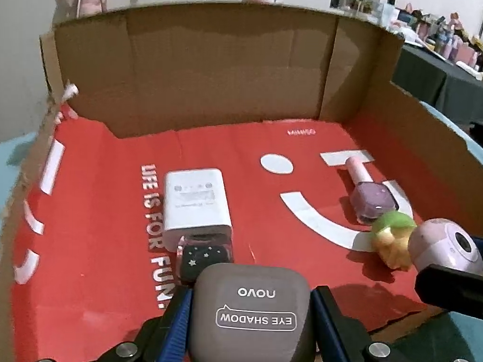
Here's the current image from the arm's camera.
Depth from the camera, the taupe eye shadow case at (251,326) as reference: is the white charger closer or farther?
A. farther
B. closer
A. farther
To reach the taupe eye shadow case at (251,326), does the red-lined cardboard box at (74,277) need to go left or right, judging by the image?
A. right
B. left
A. right
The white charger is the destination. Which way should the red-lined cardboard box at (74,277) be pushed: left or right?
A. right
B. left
A. right
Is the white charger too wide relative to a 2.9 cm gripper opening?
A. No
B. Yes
B. Yes
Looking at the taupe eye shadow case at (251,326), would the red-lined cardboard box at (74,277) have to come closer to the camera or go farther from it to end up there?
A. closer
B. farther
A. closer
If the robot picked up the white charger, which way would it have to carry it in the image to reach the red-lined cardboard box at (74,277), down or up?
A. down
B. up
A. down
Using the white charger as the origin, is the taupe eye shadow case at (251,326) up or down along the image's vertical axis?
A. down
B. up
A. down
